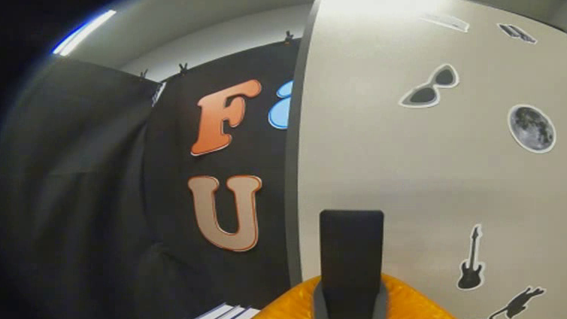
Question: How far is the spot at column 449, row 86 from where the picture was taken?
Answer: That's 15.5 cm.

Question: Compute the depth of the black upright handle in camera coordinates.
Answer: That's 11.3 cm.

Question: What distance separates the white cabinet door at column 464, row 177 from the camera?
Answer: I'd estimate 14.0 cm.

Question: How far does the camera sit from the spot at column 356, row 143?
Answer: Depth: 17.4 cm.

